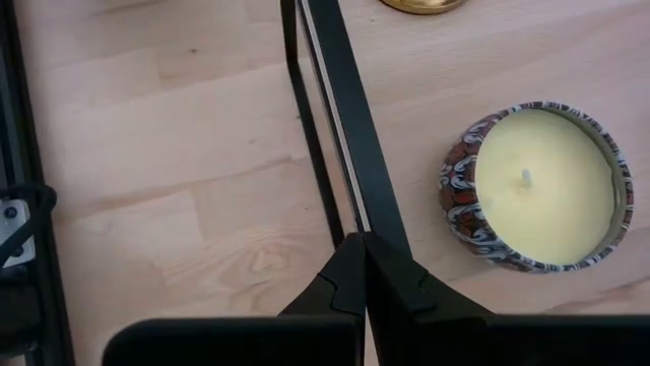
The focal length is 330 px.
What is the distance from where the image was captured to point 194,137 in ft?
0.984

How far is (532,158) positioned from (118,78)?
0.342 metres

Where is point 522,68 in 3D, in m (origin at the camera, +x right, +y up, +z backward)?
(0.095, 0.058, -0.160)

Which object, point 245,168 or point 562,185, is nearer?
point 562,185

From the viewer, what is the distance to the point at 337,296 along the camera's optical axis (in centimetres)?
6.4

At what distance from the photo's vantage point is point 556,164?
0.389ft

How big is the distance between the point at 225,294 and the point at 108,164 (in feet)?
0.518

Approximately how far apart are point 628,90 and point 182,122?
1.035 ft

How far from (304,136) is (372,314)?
23.2 cm

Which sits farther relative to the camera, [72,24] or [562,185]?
[72,24]

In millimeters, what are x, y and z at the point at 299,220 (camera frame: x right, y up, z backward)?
(-25, -30, -292)

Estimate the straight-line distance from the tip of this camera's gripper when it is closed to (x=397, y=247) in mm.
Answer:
14

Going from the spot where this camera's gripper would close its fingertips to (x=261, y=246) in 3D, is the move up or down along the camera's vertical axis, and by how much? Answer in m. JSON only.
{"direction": "down", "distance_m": 0.033}

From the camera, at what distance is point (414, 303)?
0.062 metres

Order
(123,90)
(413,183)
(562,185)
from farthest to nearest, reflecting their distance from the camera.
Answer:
(123,90), (413,183), (562,185)

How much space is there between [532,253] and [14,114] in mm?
395

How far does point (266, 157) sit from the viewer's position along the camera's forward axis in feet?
0.983

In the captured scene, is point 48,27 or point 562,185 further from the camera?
point 48,27

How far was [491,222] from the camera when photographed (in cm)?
11.6

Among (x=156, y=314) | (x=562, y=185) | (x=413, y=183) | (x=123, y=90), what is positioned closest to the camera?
(x=562, y=185)

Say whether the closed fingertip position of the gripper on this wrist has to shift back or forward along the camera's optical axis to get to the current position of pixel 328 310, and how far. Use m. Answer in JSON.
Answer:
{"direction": "back", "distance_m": 0.050}

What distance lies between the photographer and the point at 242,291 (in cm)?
28.1

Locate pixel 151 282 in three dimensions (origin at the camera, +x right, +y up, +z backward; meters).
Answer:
(-0.151, -0.082, -0.280)

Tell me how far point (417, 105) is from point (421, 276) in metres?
0.103

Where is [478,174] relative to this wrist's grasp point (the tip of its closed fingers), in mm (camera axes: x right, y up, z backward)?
(44, 23, -8)

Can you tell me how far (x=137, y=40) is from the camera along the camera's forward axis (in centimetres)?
31.3

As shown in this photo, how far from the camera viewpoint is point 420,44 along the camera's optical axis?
0.160 m
